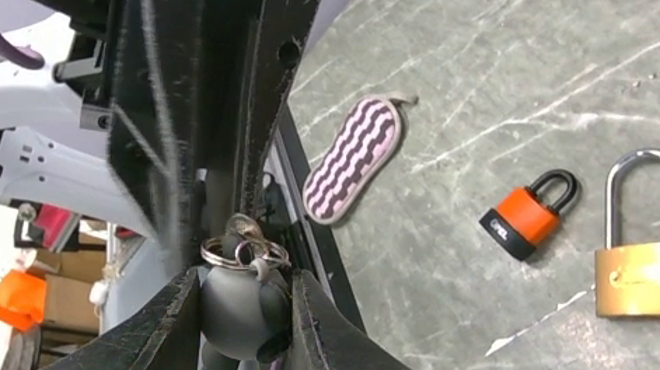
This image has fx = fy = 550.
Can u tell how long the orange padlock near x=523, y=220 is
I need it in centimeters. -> About 7.3 centimeters
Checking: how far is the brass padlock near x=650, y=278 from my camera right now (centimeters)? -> About 33.5 centimeters
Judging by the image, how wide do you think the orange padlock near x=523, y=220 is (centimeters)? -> About 3.9 centimeters
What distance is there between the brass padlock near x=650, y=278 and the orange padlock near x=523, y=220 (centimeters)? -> About 9.5 centimeters
